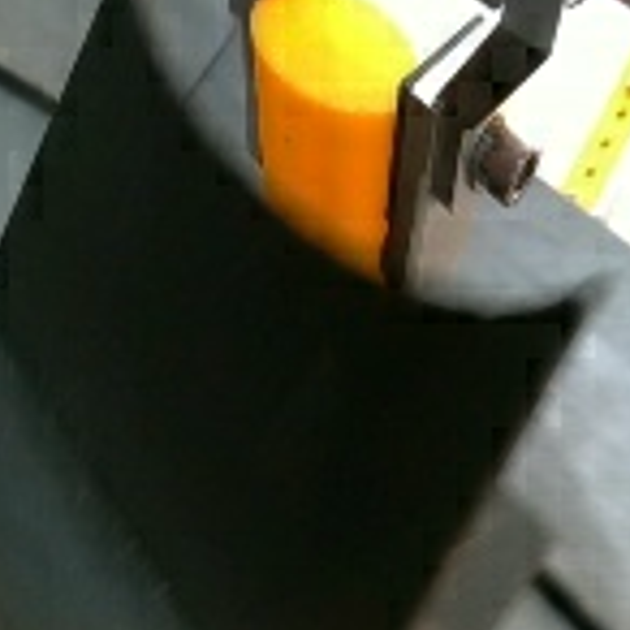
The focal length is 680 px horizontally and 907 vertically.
The image puts the surface at (571, 412) at a depth of 35.3 centimeters.
The camera depth at the surface at (174, 355) is 13.3 centimeters.
The distance between the lens and the surface at (597, 476) is 33.2 centimeters.
The camera depth at the surface at (394, 40) is 12.2 centimeters.
The z-distance from the camera to the surface at (627, 472) is 33.4 centimeters.
In this image, the depth of the surface at (463, 88) is roughly 10.9 centimeters.
